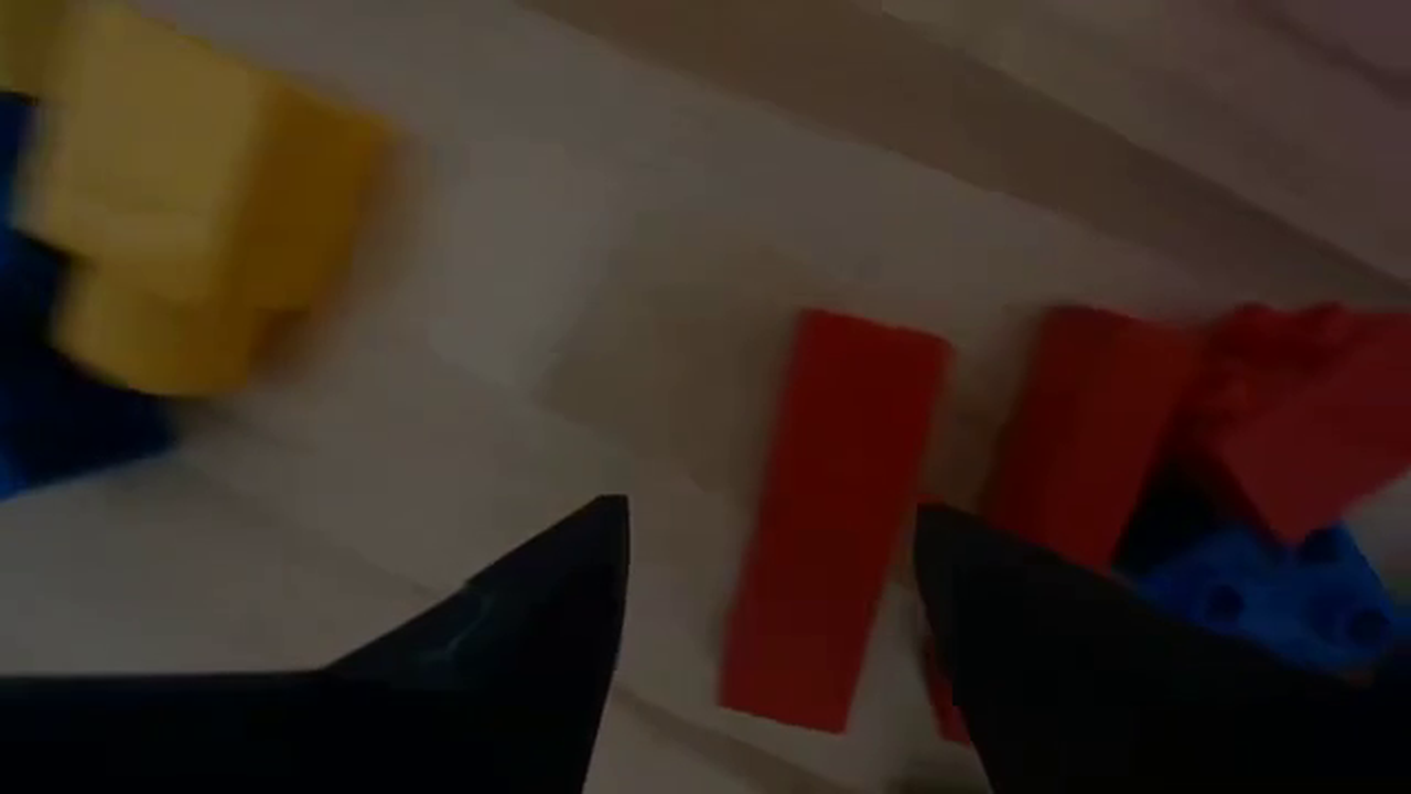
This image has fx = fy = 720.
[request] Suppose the camera sits at the origin with axes x right, y up, z backward. Where, in centimetres, is the flat red bar?
[reply] (2.1, -1.9, -12.2)
